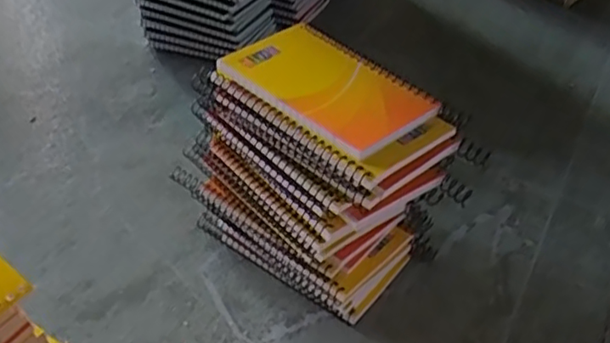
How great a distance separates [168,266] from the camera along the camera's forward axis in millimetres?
484

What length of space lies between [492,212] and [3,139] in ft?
1.527

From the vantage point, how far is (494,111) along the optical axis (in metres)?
0.678

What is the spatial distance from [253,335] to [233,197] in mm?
102

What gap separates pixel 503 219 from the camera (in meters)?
0.529

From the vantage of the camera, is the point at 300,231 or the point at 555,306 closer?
the point at 300,231

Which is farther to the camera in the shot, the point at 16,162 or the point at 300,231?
the point at 16,162

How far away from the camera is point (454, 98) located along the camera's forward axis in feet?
2.393

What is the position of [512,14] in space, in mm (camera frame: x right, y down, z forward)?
(279, -212, 828)

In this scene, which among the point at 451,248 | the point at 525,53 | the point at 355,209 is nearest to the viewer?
the point at 355,209

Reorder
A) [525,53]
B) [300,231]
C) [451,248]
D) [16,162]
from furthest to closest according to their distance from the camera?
[525,53] > [16,162] > [451,248] > [300,231]

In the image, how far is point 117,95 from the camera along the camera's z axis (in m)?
0.660

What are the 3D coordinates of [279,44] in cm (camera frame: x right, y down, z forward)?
(-1.7, -8.8, 43.0)

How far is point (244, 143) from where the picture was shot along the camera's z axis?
1.401 feet

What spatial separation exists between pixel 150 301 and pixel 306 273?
0.120 meters

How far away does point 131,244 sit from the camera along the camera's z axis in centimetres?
50.1

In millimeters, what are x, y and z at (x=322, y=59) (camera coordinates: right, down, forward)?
(12, -77, 426)

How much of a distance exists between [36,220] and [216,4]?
29.3cm

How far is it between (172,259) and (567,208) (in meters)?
0.343

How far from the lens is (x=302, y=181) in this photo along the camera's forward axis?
39.2 centimetres

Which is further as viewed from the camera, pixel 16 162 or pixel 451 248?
pixel 16 162

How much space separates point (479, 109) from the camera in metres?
0.692

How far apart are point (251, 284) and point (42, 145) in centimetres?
26.8
